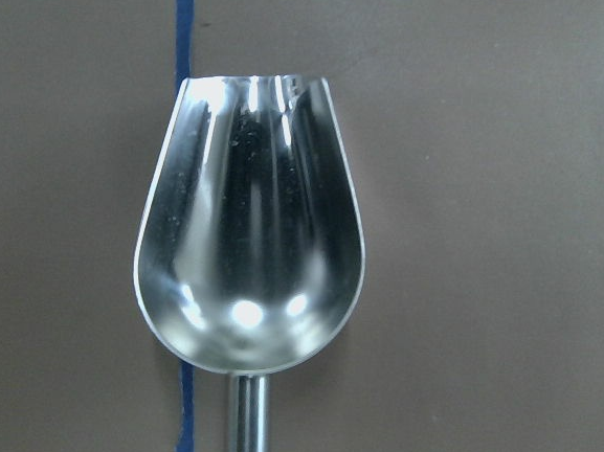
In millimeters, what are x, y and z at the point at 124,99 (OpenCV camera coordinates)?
(-95, -67, 255)

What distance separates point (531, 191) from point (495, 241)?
0.101ft

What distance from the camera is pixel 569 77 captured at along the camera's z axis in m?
0.248

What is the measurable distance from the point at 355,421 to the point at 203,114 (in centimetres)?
17.0

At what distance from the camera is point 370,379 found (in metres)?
0.238

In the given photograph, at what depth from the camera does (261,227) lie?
23.9 cm

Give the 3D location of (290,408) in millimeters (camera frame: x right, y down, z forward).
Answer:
(-6, 89, 238)

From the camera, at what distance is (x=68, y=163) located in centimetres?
25.3

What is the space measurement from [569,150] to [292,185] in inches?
5.55

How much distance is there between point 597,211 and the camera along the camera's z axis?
24.2 centimetres

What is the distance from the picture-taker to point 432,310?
0.240 metres

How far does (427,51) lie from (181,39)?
0.427 ft

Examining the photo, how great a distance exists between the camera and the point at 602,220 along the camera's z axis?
0.792 ft

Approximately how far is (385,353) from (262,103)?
0.140m

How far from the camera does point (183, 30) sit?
0.258 m

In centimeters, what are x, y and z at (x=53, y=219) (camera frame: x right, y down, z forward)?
(-12.9, -0.4, 25.1)

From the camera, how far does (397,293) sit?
0.241 m

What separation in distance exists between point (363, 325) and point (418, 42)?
14.9 cm
